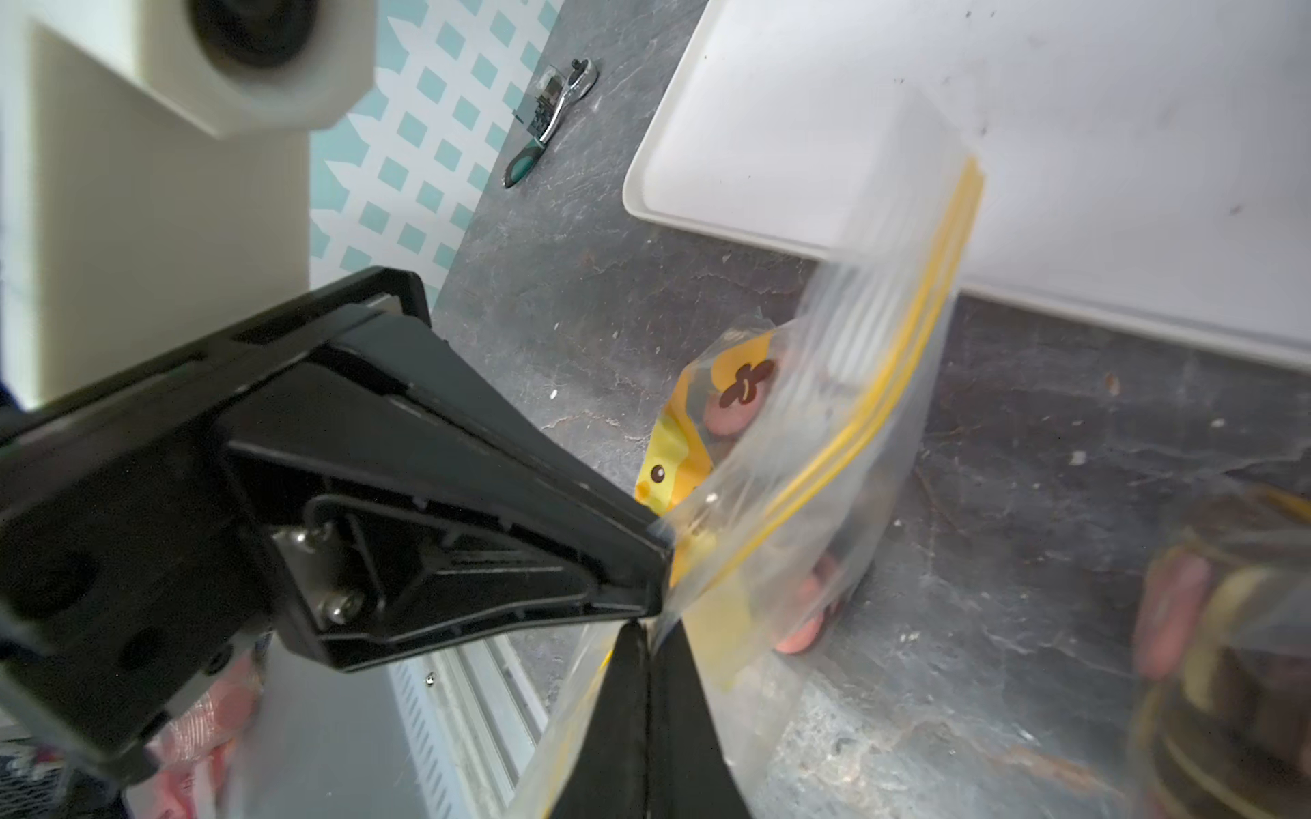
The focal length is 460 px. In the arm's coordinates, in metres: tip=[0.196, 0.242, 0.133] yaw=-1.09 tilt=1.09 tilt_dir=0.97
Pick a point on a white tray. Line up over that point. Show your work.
White tray: at (1131, 112)
Spot straight below the gripper: (856, 646)
Gap right in the picture ≈ 0.127 m
Gap up in the picture ≈ 0.162 m
Picture right, in the arm's axes = (cos(yaw), sin(yaw)) = (cos(-1.09), sin(-1.09)) = (0.462, -0.887)
Picture up, in the arm's axes = (-sin(yaw), cos(yaw)) = (0.887, 0.462)
Move = gap right · picture right + gap up · picture up = 0.127 · (0.462, -0.887) + 0.162 · (0.887, 0.462) = (0.202, -0.038) m
New position = tip + move = (0.196, 0.242) + (0.202, -0.038) = (0.398, 0.204) m
Length of the move = √(0.202² + (-0.038)²) = 0.206 m
Lined up already (within 0.02 m)? 0.206 ≥ 0.02, so no
